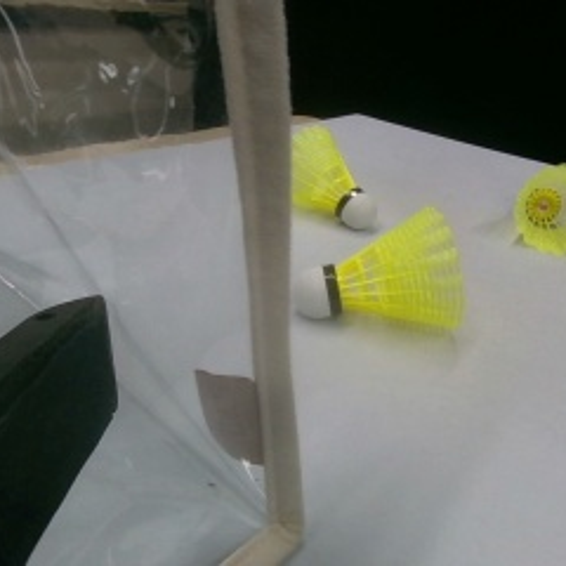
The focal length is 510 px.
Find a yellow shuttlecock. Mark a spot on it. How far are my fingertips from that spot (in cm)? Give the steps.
Where the fingertips would meet: pixel (348, 312), depth ≈ 11.2 cm
Yellow shuttlecock: pixel (564, 196), depth ≈ 38.4 cm
Ahead = object depth - fingertip depth = 38.4 - 11.2 = 27.2 cm
Right of the fingertips ≈ 18.9 cm
Down from the fingertips ≈ -7.1 cm
Straight-line distance = √(ahead² + right² + down²) = √(27.2² + 18.9² + (-7.1)²) = 33.9 cm
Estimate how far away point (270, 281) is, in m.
0.12
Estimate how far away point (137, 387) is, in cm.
20.7
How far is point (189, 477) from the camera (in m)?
0.17
